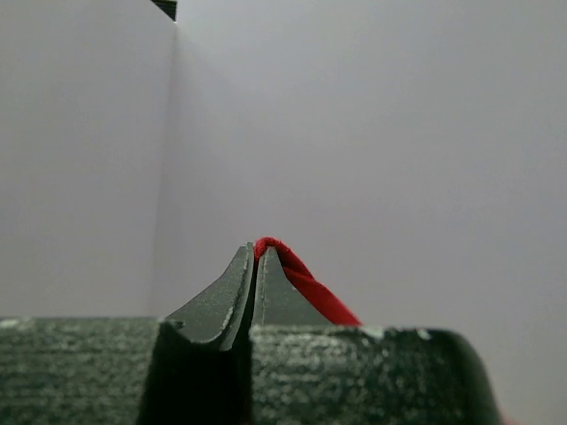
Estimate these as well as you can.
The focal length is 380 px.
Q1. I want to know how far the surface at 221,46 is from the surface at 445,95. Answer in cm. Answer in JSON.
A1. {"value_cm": 41.4}

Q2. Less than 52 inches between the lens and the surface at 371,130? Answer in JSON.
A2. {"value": true}

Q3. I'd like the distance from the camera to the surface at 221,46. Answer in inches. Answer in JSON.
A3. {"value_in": 28.1}

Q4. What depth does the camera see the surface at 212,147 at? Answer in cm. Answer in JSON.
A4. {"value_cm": 75.2}

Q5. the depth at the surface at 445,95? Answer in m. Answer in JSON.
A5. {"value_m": 0.571}

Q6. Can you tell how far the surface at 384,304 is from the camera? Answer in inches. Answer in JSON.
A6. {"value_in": 26.0}

